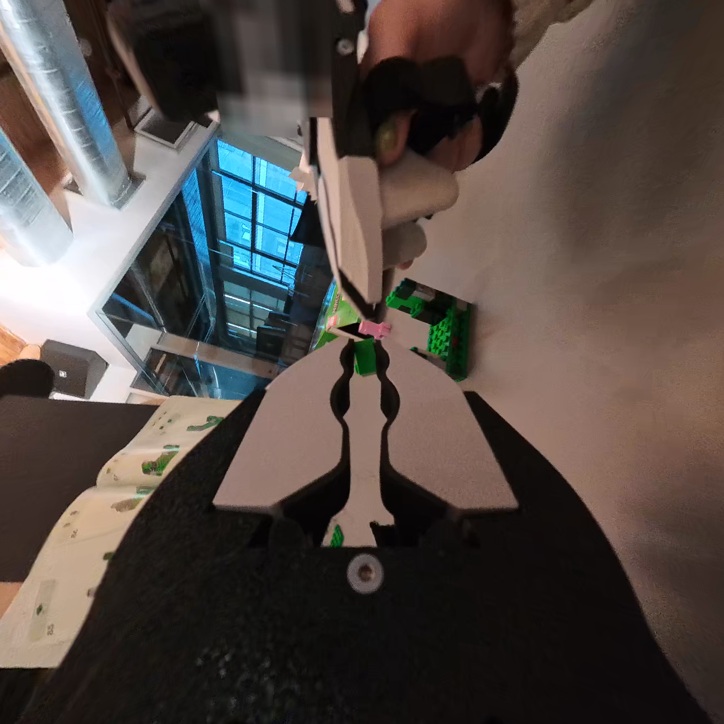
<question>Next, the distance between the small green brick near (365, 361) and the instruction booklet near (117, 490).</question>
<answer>Best guess: 485 mm.</answer>
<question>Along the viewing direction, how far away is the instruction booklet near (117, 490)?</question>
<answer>It's roughly 427 mm from the lens.</answer>
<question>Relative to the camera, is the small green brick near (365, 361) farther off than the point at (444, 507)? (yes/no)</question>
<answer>yes</answer>
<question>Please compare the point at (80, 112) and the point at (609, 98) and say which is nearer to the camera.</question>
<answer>The point at (609, 98), I think.</answer>
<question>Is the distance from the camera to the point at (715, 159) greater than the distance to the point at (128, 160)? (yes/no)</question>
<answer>no</answer>
